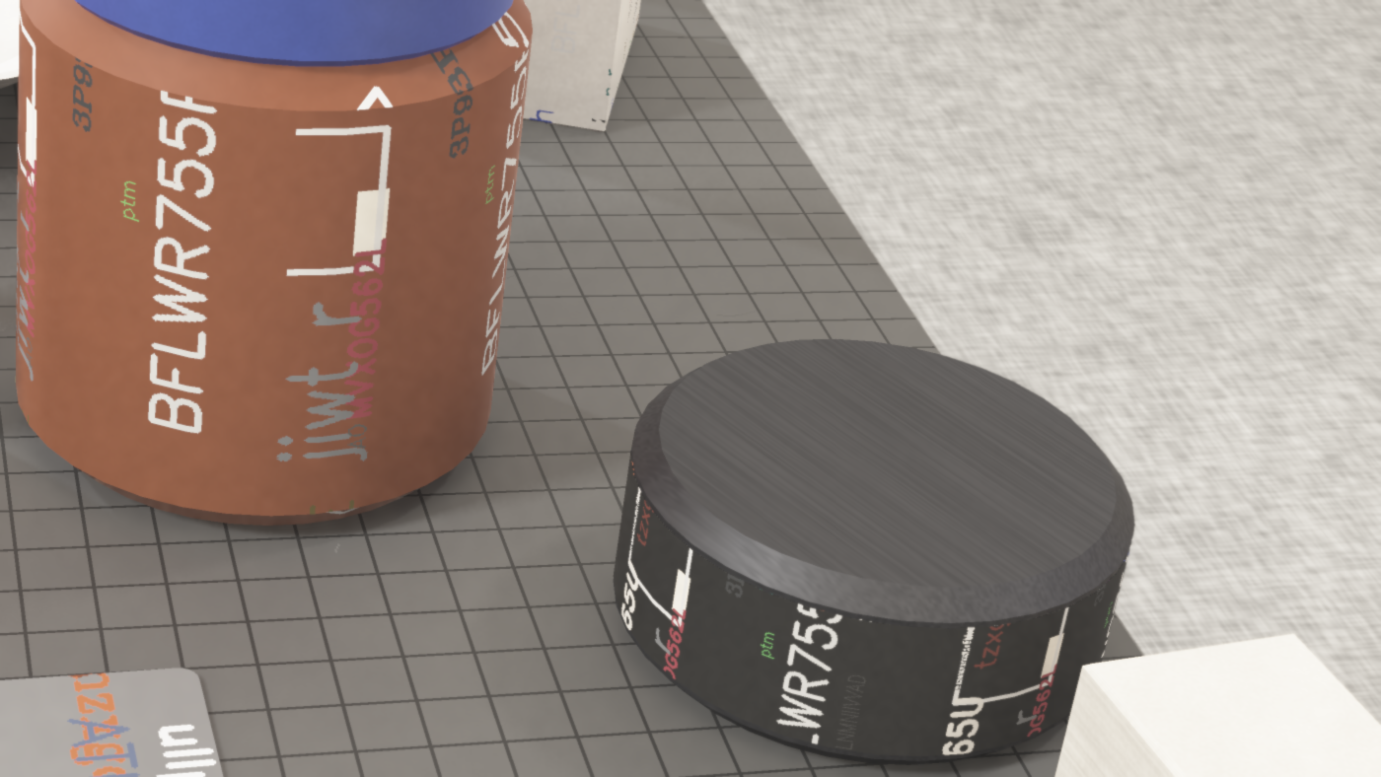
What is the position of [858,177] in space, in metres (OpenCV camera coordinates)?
(0.158, -0.198, 2.598)

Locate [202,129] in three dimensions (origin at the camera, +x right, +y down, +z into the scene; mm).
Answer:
(-77, -41, 436)

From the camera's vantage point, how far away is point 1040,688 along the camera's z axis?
1.456 feet

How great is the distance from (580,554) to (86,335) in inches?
3.67

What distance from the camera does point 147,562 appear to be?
18.38 inches

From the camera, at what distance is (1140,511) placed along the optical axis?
2144 millimetres

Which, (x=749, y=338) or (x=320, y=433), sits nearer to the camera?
(x=320, y=433)

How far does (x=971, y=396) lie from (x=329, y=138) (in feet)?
0.399

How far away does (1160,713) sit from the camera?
0.402 meters

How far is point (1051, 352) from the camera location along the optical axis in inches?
92.50

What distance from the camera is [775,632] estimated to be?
0.432 m

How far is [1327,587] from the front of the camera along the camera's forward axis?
208.5cm

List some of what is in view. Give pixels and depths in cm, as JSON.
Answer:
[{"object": "can", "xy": [870, 550], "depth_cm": 43.5}]

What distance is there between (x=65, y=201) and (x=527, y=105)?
19.4cm

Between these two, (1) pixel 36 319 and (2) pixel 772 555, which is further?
(1) pixel 36 319

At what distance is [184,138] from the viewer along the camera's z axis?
438 millimetres
